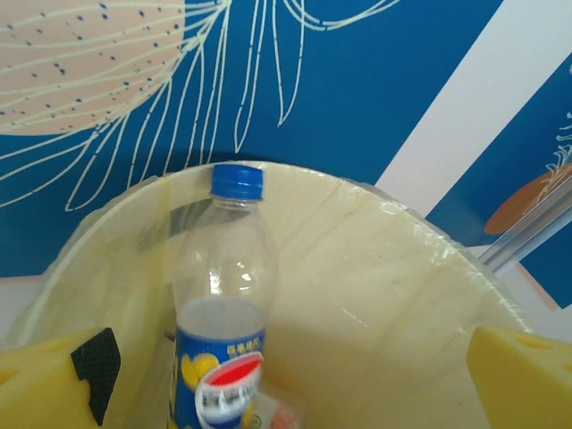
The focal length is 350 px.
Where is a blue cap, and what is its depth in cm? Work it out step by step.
Location: (235, 182)
Opposite edges: (211, 180), (262, 183)
Span in the image = sqrt((262 - 211)**2 + (183 - 180)**2) = 51 px
Real span ~ 2.9 cm
Depth = focal length * real span / span in the image = 350 * 2.9 / 51 = 19.9 cm
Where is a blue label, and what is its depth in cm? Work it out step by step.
Location: (223, 395)
Opposite edges: (173, 375), (257, 382)
Span in the image = sqrt((257 - 173)**2 + (382 - 375)**2) = 84 px
Real span ~ 5.1 cm
Depth = focal length * real span / span in the image = 350 * 5.1 / 84 = 21.2 cm
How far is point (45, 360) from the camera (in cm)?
7.2
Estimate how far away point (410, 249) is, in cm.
26.1
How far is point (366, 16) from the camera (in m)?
0.227
